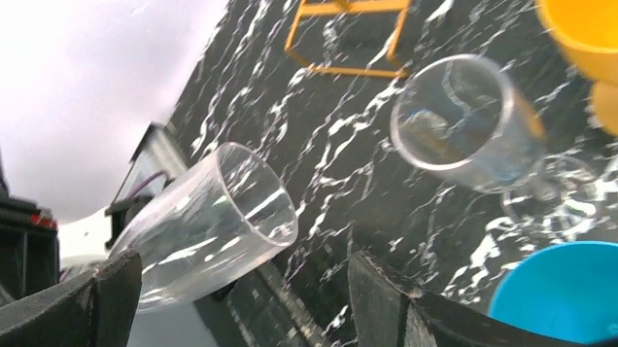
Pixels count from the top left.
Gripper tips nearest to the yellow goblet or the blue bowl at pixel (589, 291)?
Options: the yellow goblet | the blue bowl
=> the blue bowl
